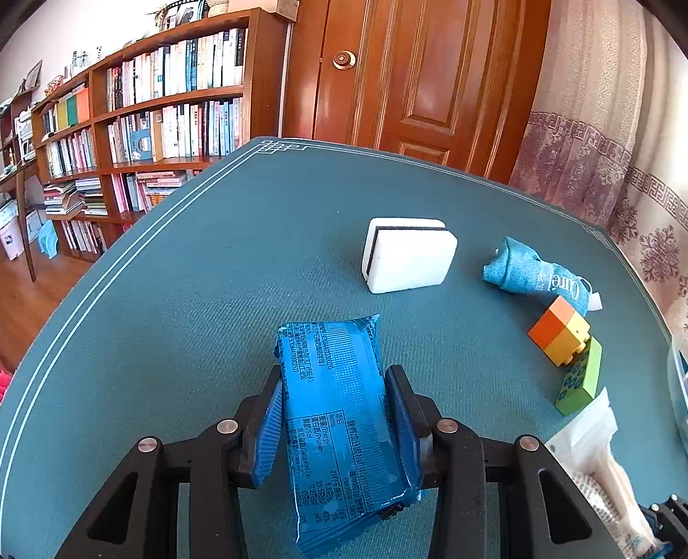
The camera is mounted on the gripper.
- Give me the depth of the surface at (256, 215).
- I'd say 0.259 m.
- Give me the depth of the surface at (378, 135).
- I'd say 0.871 m.
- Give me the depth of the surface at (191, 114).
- I'd say 0.751 m.
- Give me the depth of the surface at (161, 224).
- I'd say 0.236 m.
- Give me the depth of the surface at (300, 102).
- I'd say 0.842 m.
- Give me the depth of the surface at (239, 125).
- I'd say 0.775 m.
